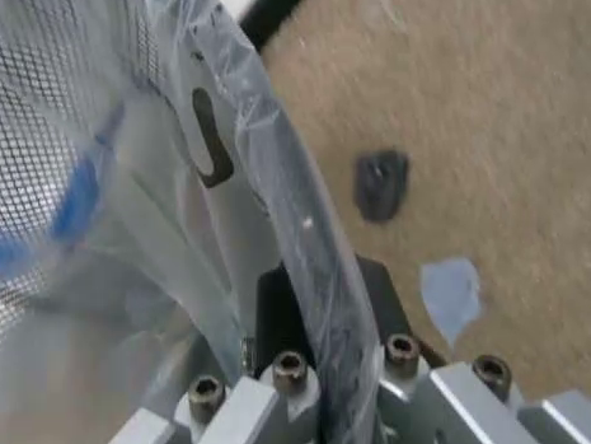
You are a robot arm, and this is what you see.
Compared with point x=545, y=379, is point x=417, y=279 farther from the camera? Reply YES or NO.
YES

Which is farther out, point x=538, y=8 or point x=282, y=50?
point x=282, y=50

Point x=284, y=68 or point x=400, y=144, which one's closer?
point x=400, y=144

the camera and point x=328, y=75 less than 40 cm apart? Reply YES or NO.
NO

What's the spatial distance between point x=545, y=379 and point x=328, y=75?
32.1 cm

